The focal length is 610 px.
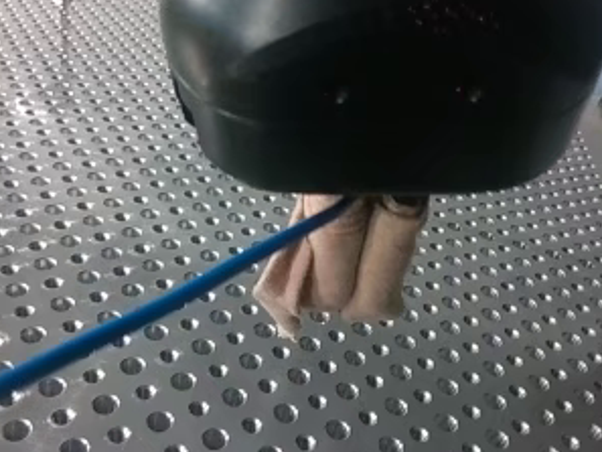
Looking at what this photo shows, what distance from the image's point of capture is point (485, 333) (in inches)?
11.33

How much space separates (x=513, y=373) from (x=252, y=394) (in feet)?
0.386

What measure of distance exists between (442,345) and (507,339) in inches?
1.41

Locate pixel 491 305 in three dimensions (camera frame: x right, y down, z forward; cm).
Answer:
(9.6, 4.0, 30.8)

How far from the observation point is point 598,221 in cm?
41.7

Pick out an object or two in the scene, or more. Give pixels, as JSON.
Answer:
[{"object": "blue cable", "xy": [114, 331]}]

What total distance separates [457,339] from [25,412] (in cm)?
17.9

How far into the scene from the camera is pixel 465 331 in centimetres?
28.6

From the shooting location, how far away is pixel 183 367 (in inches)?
9.23

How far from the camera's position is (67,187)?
1.075ft

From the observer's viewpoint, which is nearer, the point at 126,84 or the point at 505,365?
the point at 505,365

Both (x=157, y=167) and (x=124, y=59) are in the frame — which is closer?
(x=157, y=167)

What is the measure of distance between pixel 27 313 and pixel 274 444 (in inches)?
4.52

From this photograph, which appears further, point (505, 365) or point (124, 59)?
point (124, 59)

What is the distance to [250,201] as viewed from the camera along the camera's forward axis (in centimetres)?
35.3

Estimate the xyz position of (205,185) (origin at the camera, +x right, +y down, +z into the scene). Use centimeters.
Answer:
(-5.5, -2.3, 35.6)

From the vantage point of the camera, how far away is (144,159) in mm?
370

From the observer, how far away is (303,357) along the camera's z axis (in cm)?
25.1
